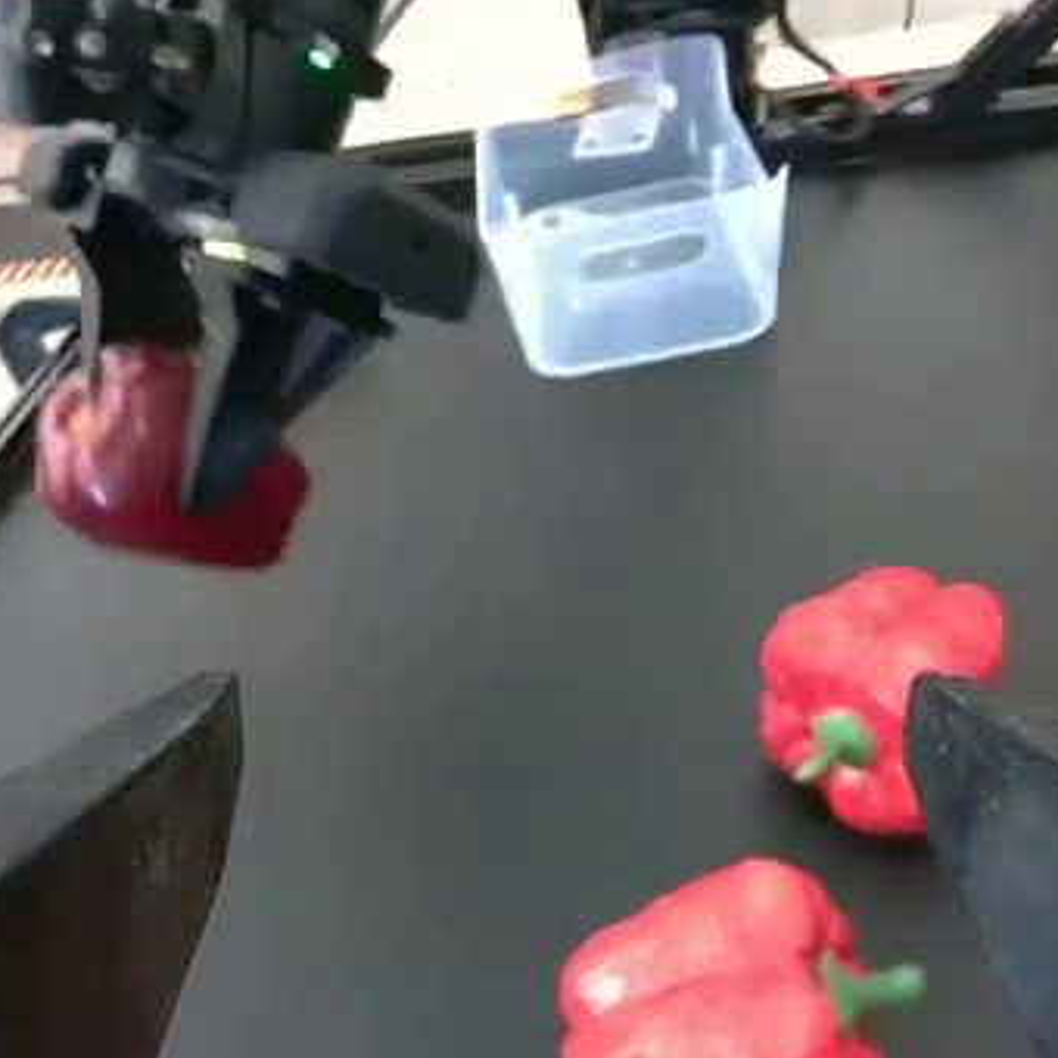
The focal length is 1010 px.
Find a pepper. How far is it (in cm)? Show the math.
Location: (897, 623)
Endpoints: (819, 787), (920, 573)
Size in pixels = √((920 − 819)² + (787 − 573)²) = 237 px
Real size ≈ 7.1 cm
Depth = focal length × real size ÷ size in pixels = 1010 × 7.1 ÷ 237 = 30.3 cm
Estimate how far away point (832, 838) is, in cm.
30.2
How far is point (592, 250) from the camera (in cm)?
44.5
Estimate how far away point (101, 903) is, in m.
0.075
